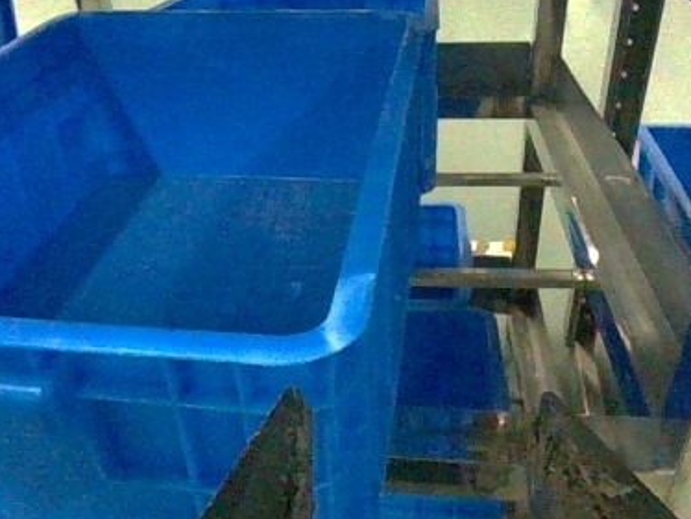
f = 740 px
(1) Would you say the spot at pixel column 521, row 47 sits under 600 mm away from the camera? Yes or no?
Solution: No.
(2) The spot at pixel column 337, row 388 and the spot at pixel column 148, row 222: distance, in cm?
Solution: 42.3 cm
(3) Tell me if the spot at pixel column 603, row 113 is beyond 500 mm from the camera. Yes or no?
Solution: Yes.
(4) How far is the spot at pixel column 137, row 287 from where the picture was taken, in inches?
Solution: 22.5 in, roughly.
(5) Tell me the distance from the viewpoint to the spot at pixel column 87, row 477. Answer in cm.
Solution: 30.6 cm from the camera.
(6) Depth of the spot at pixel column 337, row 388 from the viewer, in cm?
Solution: The camera is 26.5 cm from the spot at pixel column 337, row 388.
